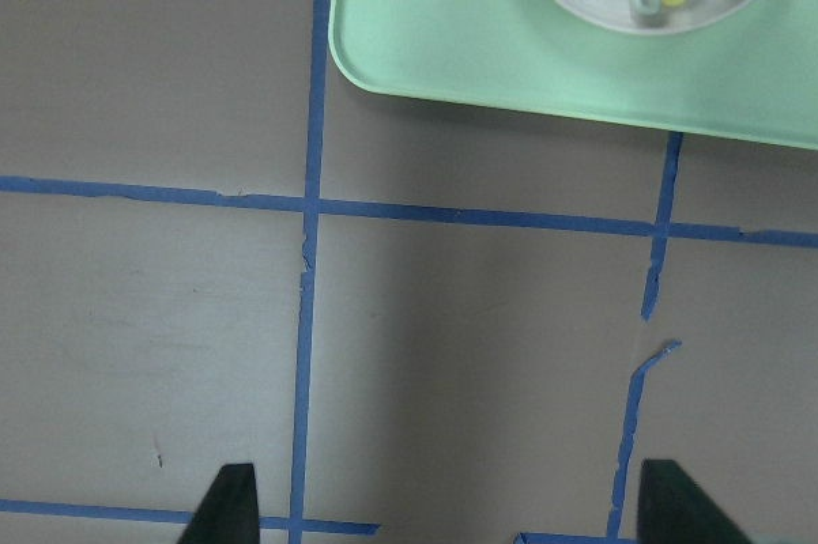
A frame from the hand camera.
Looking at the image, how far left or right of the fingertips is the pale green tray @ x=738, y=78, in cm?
19.9 centimetres right

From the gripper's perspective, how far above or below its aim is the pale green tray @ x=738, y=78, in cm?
14.2 centimetres up

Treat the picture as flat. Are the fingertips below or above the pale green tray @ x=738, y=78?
below

